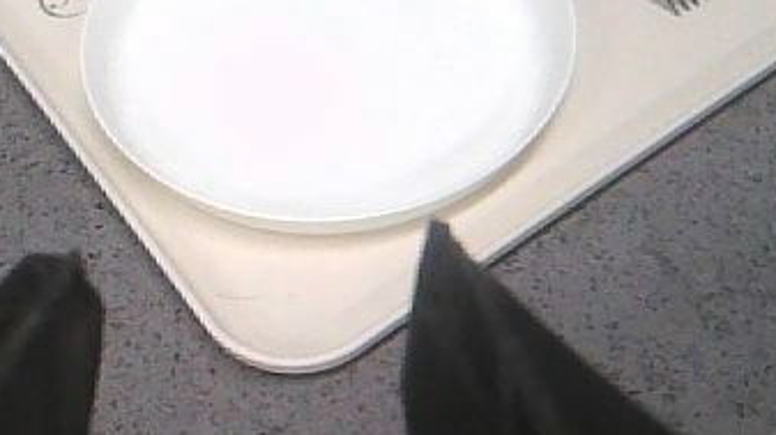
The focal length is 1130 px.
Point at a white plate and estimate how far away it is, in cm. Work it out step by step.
Pixel: (325, 47)
Endpoints: (84, 51), (574, 51)
Apparent size = 574 - 84 = 490 px
Real size: about 18.1 cm
Distance = focal length * real size / apparent size = 1130 * 18.1 / 490 = 41.7 cm
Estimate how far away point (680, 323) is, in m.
0.35
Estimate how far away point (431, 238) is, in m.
0.13
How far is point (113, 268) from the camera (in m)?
0.38
